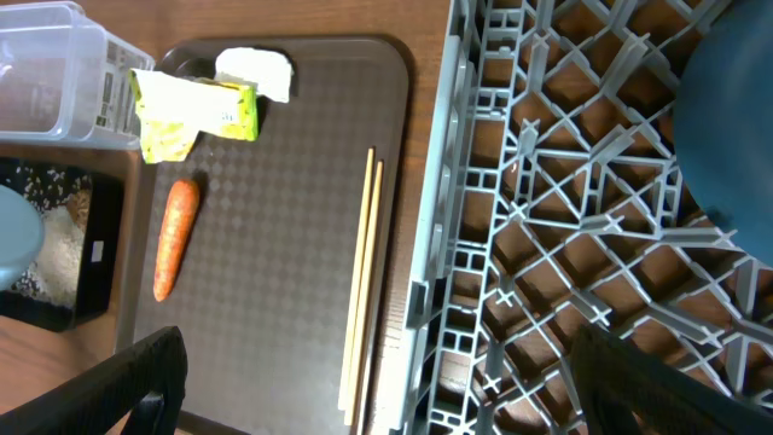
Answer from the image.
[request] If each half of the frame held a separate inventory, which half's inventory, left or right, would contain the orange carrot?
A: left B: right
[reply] A: left
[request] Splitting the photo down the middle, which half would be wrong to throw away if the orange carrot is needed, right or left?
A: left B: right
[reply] A: left
